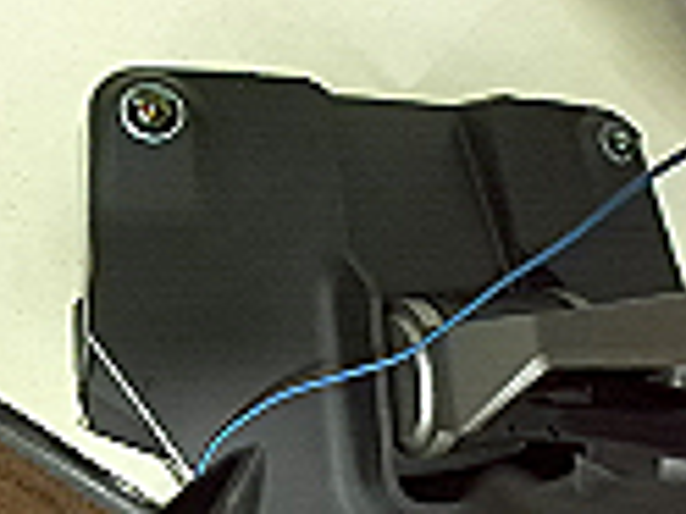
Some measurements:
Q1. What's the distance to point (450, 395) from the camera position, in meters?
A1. ~0.358 meters

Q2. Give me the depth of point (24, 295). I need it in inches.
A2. ~23.9 inches

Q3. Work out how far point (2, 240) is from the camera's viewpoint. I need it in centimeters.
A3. ~60.8 centimeters

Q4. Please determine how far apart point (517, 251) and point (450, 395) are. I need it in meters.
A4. ~0.235 meters

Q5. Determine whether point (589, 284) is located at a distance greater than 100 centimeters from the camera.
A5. no

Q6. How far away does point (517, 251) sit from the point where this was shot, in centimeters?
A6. ~53.8 centimeters

